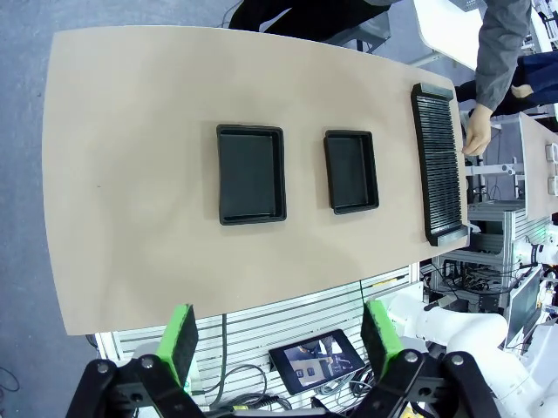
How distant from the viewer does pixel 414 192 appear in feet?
2.774

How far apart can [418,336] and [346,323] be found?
242mm

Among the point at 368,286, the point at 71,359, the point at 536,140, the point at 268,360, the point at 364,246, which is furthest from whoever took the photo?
the point at 536,140

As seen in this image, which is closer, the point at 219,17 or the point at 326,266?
the point at 326,266

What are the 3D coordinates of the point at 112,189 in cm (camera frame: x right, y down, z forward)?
(-30.3, -4.2, 51.1)

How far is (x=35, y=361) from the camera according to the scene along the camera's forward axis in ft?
3.564

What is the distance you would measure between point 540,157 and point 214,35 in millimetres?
1934

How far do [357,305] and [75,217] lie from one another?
2.681 ft

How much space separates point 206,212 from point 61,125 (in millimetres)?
330

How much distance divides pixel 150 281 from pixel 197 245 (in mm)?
116

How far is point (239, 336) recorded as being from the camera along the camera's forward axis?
30.73 inches

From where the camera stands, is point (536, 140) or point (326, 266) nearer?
point (326, 266)

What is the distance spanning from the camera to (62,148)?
1.521 ft

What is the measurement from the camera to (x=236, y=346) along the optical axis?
2.553ft

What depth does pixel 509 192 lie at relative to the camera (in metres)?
3.009

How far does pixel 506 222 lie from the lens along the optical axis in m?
1.537

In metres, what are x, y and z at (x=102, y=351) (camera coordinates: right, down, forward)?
(-0.429, 0.336, 0.622)

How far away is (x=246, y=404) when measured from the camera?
77.9 cm

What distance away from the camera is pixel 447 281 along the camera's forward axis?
1987 mm

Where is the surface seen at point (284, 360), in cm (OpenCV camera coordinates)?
(1.3, 40.3, 78.7)

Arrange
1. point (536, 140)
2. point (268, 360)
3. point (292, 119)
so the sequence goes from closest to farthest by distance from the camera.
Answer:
1. point (292, 119)
2. point (268, 360)
3. point (536, 140)

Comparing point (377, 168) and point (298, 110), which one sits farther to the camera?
point (377, 168)

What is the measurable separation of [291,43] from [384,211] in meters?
0.483
